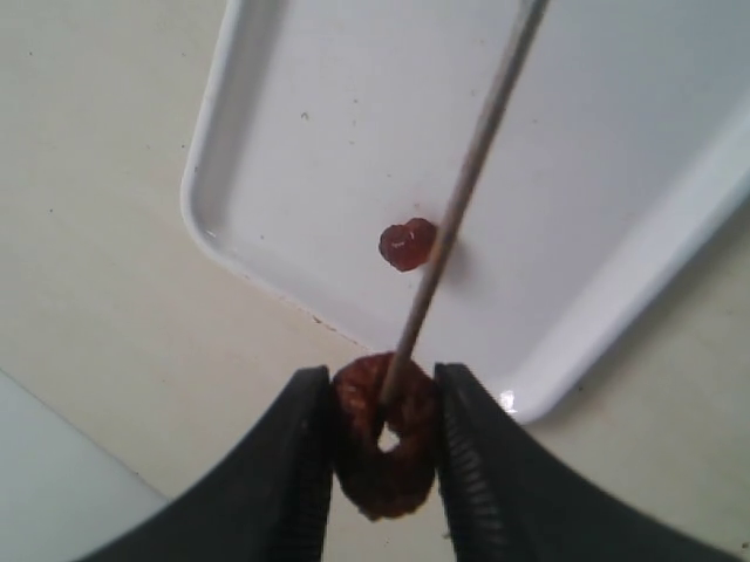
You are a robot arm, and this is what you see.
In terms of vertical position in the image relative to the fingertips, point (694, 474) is further down.
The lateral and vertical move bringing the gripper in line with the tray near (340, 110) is 0.01 meters left and 0.04 meters up.
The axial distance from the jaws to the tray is 0.14 meters.
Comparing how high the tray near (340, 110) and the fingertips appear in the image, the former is higher.
